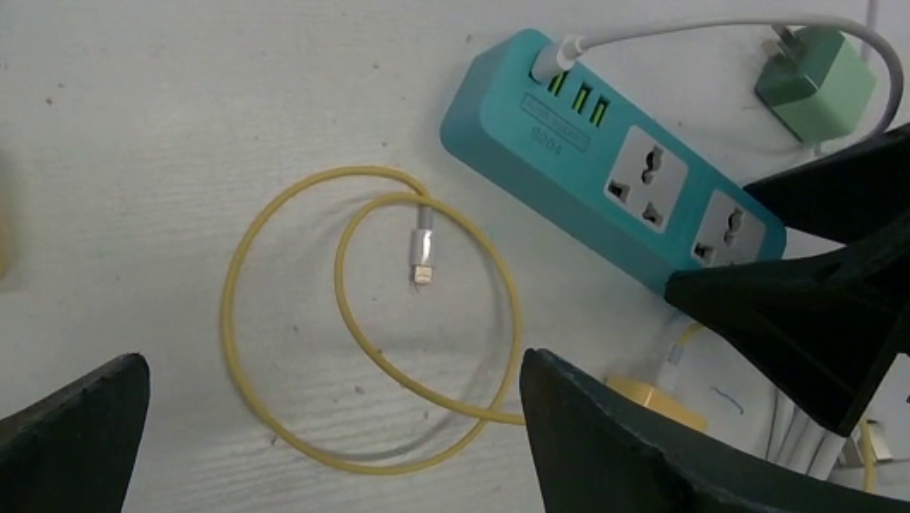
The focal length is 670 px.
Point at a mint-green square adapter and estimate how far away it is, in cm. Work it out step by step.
Position in the image: (816, 83)
Endpoints: (796, 136), (834, 30)
Size in pixels = √((834 − 796)² + (136 − 30)²) = 113 px
Physical size ≈ 5.2 cm
Distance from the camera = focal length × physical size ÷ size in pixels = 670 × 5.2 ÷ 113 = 30.8 cm
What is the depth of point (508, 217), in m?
0.278
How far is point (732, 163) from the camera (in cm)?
32.5
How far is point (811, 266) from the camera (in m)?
0.216
